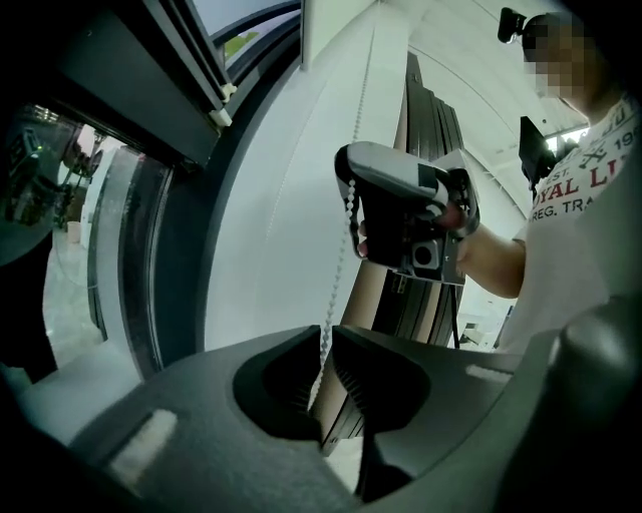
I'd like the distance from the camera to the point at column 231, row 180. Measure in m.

It's 0.208 m away.

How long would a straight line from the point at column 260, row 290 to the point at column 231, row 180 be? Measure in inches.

It's about 7.3 in.

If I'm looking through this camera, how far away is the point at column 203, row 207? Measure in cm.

Maybe 19.2 cm.

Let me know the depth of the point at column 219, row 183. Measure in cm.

It's roughly 19.0 cm from the lens.

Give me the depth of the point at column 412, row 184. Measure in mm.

The depth is 93 mm.

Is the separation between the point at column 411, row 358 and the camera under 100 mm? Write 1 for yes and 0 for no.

1

